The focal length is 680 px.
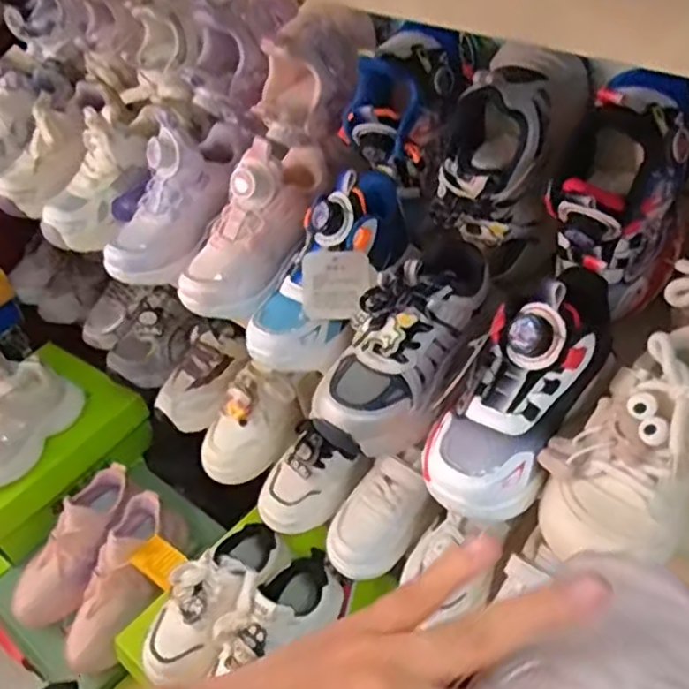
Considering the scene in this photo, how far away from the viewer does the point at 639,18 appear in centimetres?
24.3

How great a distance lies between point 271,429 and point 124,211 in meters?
0.279

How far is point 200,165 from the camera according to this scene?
604 mm

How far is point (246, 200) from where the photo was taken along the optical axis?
0.568 m

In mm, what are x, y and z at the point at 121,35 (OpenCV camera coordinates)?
(-231, -320, 699)

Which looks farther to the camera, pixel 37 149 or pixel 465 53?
pixel 37 149

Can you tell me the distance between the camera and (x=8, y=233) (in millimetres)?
907

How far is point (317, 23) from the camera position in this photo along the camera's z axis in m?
0.541

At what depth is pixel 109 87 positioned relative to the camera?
2.385ft

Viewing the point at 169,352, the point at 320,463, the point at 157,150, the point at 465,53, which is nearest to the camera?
the point at 465,53

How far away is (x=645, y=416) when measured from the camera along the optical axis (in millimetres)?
392

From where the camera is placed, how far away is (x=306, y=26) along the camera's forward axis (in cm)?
54.2

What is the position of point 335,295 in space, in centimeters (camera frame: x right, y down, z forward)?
(-0.7, -3.8, 51.8)

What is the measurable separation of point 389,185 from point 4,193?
404 millimetres

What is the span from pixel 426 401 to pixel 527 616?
271 millimetres

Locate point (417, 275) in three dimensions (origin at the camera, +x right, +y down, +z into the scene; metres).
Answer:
(0.051, -0.049, 0.476)

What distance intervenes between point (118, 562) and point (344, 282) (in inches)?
18.81

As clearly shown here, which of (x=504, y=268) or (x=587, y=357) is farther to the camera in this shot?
(x=504, y=268)

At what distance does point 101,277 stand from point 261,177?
441mm

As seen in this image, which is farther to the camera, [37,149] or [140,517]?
[140,517]

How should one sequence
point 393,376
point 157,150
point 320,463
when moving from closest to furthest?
1. point 393,376
2. point 157,150
3. point 320,463

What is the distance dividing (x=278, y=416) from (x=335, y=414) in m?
0.301

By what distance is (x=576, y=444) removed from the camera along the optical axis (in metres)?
0.420
